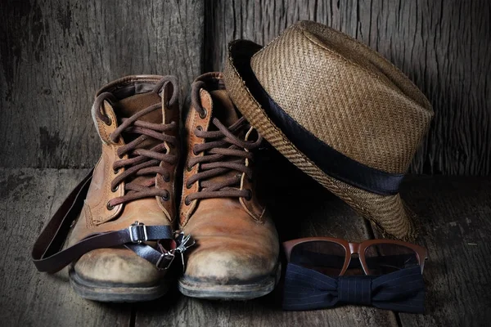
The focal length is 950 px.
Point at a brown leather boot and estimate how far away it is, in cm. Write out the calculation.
Pixel: (223, 202)
Endpoints: (209, 73), (235, 298)
Apparent size = √((235 - 209)² + (298 - 73)²) = 226 px
Physical size ≈ 23.1 cm
Depth = focal length × physical size / apparent size = 950 × 23.1 / 226 = 97.1 cm
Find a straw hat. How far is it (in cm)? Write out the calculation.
Pixel: (335, 114)
Endpoints: (233, 41), (415, 229)
Apparent size = √((415 - 233)² + (229 - 41)²) = 262 px
Physical size ≈ 26.2 cm
Depth = focal length × physical size / apparent size = 950 × 26.2 / 262 = 95.0 cm
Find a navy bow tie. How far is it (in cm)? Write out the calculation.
Pixel: (353, 289)
Endpoints: (285, 288), (424, 291)
Apparent size = √((424 - 285)² + (291 - 288)²) = 139 px
Physical size ≈ 13.5 cm
Depth = focal length × physical size / apparent size = 950 × 13.5 / 139 = 92.3 cm
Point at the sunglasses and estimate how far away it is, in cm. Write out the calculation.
Pixel: (345, 250)
Endpoints: (285, 252), (427, 257)
Apparent size = √((427 - 285)² + (257 - 252)²) = 142 px
Physical size ≈ 14.5 cm
Depth = focal length × physical size / apparent size = 950 × 14.5 / 142 = 97.0 cm
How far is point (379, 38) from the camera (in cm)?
111.8
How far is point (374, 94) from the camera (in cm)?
93.3
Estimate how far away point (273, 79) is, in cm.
95.7
